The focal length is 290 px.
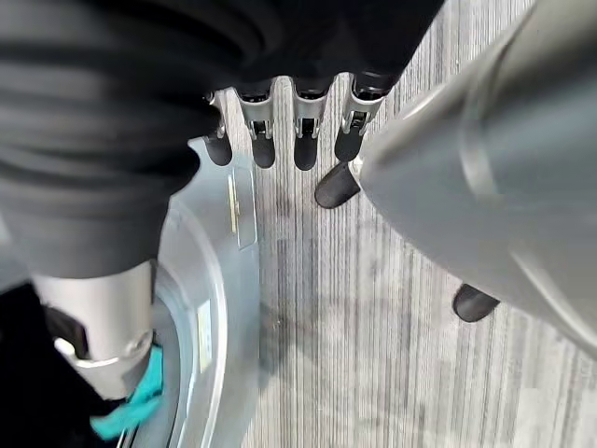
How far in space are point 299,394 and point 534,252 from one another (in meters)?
0.60

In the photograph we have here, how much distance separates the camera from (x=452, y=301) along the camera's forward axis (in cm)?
54.4

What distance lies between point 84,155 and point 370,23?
0.204ft

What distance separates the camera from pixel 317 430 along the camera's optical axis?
2.057 feet

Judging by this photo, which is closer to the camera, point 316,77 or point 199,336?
point 316,77

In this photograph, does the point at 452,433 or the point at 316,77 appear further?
the point at 452,433

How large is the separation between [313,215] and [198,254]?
0.29m

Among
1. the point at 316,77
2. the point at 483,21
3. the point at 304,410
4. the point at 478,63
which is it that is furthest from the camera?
the point at 304,410

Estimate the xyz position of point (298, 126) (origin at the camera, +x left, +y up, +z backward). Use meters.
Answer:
(-0.007, 0.055, -0.144)

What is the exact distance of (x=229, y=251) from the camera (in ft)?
1.36

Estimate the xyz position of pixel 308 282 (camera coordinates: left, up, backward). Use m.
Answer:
(-0.049, -0.088, -0.586)

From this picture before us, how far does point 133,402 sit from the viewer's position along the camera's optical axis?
297 mm

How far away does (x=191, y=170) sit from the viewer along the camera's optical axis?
6.6 centimetres

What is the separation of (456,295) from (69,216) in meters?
0.61

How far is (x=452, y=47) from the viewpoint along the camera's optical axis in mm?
490

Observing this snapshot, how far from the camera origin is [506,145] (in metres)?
0.11

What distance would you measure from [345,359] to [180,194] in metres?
0.47

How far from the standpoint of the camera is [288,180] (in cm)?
56.3

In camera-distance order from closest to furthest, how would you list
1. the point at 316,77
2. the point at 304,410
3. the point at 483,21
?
the point at 316,77 < the point at 483,21 < the point at 304,410

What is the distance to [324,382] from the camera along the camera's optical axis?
0.61 metres

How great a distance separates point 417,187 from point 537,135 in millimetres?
75

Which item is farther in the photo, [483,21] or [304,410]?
[304,410]

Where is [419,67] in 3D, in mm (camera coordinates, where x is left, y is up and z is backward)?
(-231, 291, -503)
